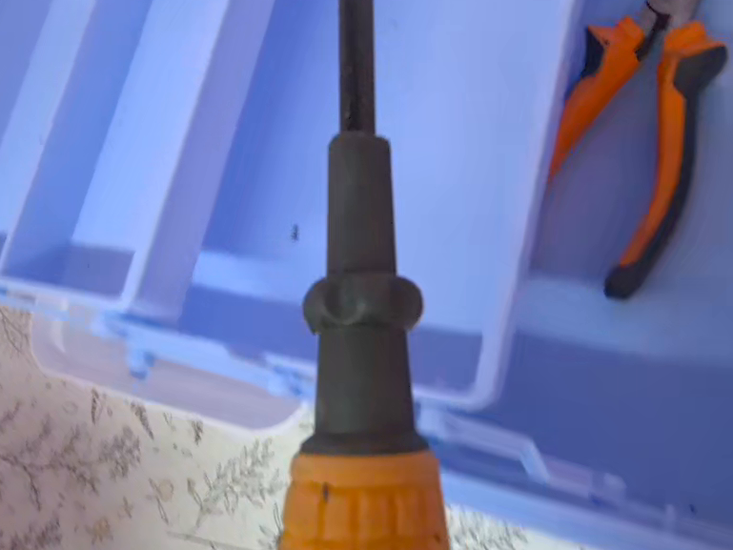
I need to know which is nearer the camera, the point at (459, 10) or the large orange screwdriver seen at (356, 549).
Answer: the large orange screwdriver seen at (356, 549)
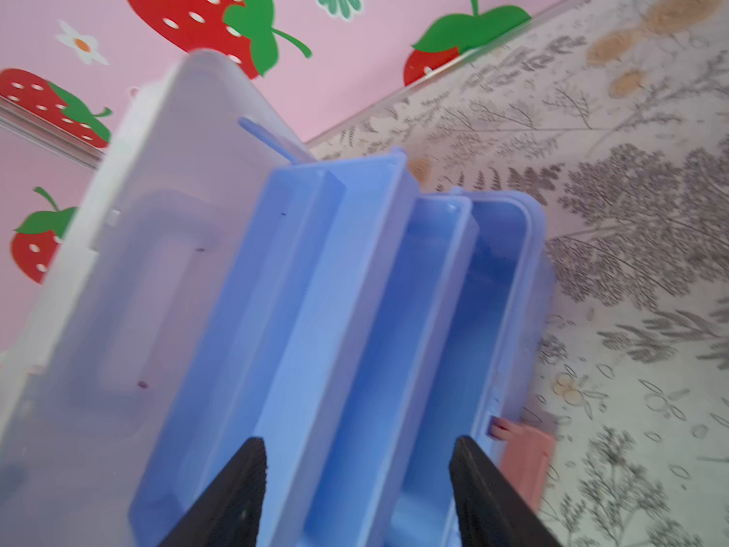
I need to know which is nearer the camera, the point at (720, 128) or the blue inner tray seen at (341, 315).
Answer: the blue inner tray seen at (341, 315)
